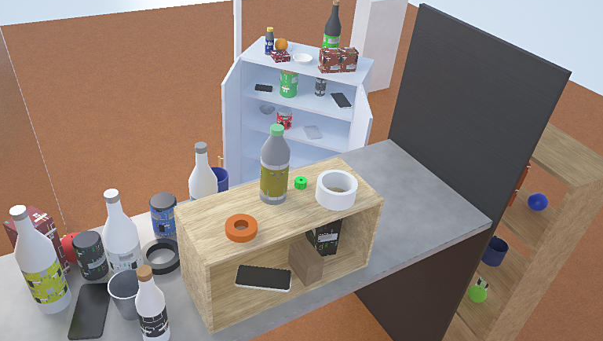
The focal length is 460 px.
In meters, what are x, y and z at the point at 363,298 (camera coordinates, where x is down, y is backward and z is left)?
(0.643, -2.307, -0.312)

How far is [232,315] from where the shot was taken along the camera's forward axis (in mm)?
1110

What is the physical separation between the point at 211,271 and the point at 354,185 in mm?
445

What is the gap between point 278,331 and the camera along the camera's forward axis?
2.161 metres

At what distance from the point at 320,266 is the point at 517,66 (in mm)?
756

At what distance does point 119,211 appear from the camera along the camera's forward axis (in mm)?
1012

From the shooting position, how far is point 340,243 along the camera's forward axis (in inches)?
52.38

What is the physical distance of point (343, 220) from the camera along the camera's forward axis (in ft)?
4.304

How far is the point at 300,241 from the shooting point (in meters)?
1.218

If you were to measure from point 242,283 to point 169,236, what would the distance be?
0.903 feet

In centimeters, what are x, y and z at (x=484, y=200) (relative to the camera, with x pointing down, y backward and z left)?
(9.7, -148.2, -58.4)

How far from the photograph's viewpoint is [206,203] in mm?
1068

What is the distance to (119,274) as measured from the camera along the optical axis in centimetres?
107.1

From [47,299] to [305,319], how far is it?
138.9 centimetres

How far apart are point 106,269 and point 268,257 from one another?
0.420 metres

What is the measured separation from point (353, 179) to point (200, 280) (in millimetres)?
422

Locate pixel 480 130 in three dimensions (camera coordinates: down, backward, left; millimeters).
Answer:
(-123, -1426, -547)

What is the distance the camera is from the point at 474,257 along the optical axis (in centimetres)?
158.4
